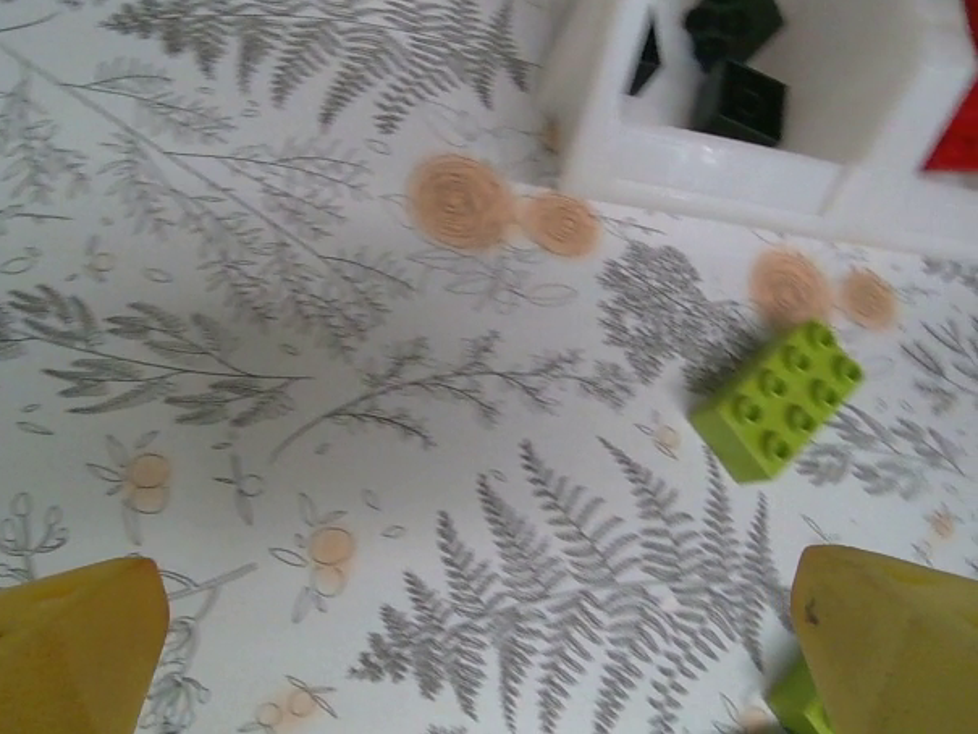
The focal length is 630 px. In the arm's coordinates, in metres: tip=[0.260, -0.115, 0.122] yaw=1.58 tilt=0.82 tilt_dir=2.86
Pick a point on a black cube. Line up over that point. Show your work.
Black cube: at (739, 105)
Going straight down, the gripper lands at: (372, 574)
Offset right in the picture ~ 0.138 m
Offset up in the picture ~ 0.180 m
Picture right, in the arm's axes = (cos(yaw), sin(yaw)) = (cos(1.58), sin(1.58)) = (-0.009, 1.000)
Picture up, in the arm's axes = (-sin(yaw), cos(yaw)) = (-1.000, -0.009)
Move = offset right * picture right + offset up * picture up = 0.138 * (-0.009, 1.000) + 0.180 * (-1.000, -0.009) = (-0.181, 0.136) m
Goal = tip + move = (0.260, -0.115) + (-0.181, 0.136) = (0.079, 0.021) m
Length of the move = sqrt((-0.181)**2 + 0.136**2) = 0.226 m
Lined up before moving (within 0.02 m)? 0.226 >= 0.02, so no
